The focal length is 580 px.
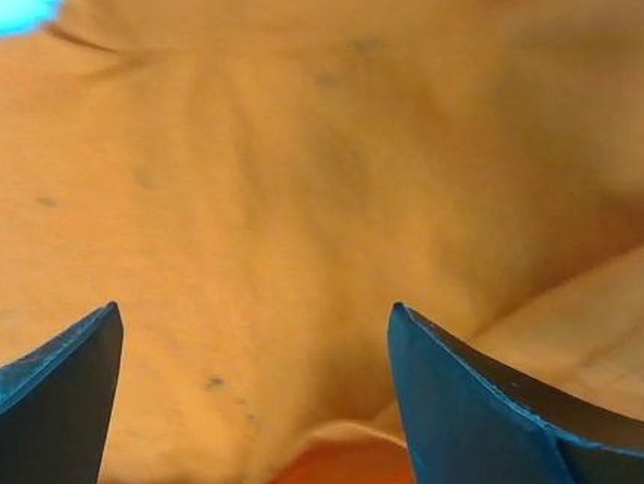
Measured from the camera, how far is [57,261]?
8.68 inches

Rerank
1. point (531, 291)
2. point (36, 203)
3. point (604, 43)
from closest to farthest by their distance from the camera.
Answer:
point (604, 43)
point (531, 291)
point (36, 203)

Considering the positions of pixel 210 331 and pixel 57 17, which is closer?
pixel 57 17

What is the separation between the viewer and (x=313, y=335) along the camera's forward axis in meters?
0.197

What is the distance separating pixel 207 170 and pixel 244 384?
8.2 cm

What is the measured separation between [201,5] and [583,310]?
138 millimetres

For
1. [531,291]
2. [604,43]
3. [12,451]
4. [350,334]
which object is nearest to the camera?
[12,451]

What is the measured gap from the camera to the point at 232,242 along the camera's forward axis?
0.193 meters

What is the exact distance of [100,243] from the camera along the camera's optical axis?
21.0 centimetres

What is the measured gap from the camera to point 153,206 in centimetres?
19.7

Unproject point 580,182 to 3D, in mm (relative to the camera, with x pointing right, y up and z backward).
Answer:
(66, 15, -155)

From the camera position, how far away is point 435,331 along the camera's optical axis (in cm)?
12.6

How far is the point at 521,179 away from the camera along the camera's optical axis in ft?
0.523

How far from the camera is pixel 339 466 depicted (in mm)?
213

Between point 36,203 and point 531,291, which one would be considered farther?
point 36,203

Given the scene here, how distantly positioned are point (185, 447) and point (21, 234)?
0.360ft

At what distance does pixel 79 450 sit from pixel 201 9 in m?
0.124

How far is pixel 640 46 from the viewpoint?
0.141 metres

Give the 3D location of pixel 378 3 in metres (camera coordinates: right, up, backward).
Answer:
(0.014, 0.062, -0.153)

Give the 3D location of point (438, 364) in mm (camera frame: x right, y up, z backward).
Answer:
(22, -23, -113)

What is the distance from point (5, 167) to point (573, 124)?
0.193 metres

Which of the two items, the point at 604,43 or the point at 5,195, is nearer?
the point at 604,43
